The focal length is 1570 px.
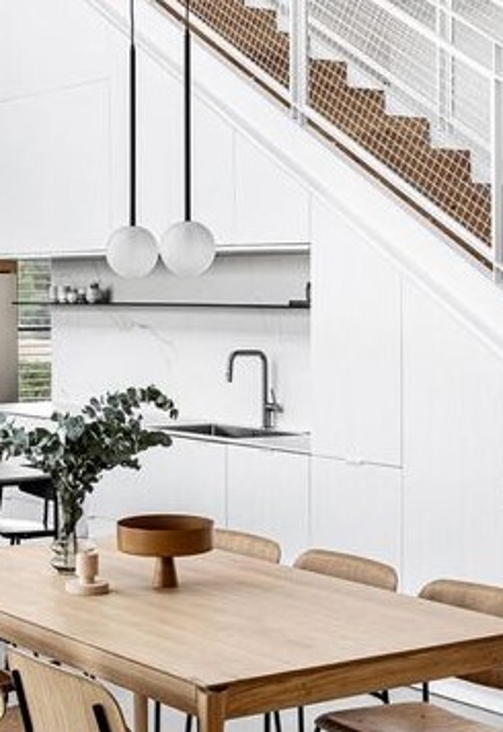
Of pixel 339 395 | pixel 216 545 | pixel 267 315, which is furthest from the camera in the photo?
pixel 267 315

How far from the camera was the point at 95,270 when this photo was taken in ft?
31.8

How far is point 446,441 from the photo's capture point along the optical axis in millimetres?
6270

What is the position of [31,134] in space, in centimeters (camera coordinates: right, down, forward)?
(-128, -134, 901)

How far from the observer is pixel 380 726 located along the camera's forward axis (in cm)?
426

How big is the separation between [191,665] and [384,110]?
4485 mm

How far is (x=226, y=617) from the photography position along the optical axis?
4080 mm

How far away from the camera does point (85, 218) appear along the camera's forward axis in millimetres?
8557

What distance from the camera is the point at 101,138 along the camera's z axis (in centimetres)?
835

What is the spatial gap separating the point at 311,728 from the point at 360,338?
1.64 m

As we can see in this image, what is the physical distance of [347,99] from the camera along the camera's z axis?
7.23 m

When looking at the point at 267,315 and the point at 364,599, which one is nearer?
the point at 364,599

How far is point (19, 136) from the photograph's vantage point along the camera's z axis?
9134mm

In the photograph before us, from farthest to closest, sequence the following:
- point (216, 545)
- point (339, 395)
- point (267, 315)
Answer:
point (267, 315) → point (339, 395) → point (216, 545)

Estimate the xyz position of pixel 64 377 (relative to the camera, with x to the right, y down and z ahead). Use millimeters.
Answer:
(-1198, 71, 10082)

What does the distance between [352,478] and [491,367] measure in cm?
94

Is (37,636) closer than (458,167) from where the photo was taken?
Yes

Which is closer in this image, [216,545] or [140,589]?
[140,589]

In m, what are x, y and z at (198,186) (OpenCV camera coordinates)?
(-0.25, -0.86, 7.47)

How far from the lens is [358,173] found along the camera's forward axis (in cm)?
659

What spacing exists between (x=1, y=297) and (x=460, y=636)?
7229mm

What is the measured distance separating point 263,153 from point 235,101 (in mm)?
300

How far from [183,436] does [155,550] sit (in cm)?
320
